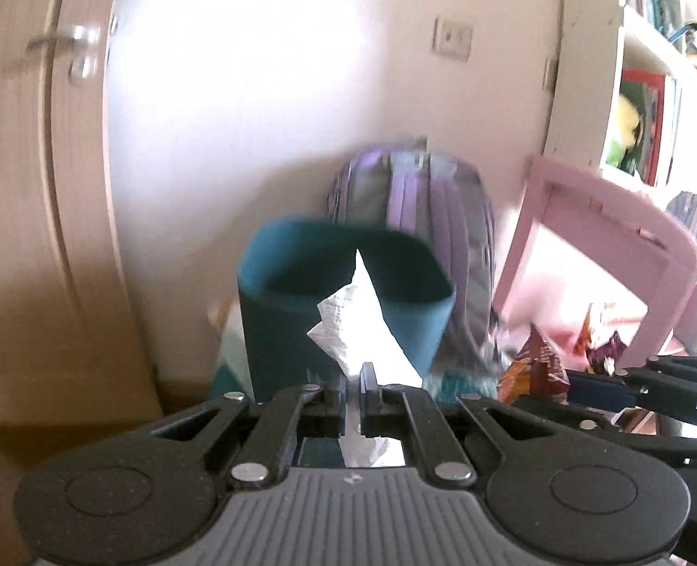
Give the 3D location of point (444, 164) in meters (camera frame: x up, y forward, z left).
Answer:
(0.231, 0.626, -0.187)

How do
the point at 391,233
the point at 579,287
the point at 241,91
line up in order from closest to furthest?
the point at 391,233
the point at 241,91
the point at 579,287

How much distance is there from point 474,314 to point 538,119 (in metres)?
0.498

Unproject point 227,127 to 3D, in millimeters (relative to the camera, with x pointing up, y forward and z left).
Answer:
(306, 601, 238)

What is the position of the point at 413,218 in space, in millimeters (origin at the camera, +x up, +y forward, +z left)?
(117, 606, -117)

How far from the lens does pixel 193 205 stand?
26.13 inches

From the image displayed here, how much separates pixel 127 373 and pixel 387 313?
75.6 centimetres

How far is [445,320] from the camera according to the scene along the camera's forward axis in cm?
31.7

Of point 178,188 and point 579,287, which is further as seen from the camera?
point 579,287

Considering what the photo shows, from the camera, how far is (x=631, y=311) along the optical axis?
1054 mm

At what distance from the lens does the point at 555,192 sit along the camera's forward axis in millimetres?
653

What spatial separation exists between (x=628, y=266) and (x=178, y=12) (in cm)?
96.7

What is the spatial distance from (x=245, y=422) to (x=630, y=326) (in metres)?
1.494

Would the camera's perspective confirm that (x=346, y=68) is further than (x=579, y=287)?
No

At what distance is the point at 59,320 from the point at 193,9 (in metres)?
0.721

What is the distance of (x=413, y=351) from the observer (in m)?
0.315

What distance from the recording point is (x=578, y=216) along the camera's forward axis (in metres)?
0.591

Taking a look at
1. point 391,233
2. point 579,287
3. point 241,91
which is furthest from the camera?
point 579,287

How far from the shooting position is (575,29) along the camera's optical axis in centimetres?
49.2

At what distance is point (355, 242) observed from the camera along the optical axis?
486mm

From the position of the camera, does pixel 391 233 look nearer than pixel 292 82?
Yes

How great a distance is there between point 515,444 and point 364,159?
61.5 cm

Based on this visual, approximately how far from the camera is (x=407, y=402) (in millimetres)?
90
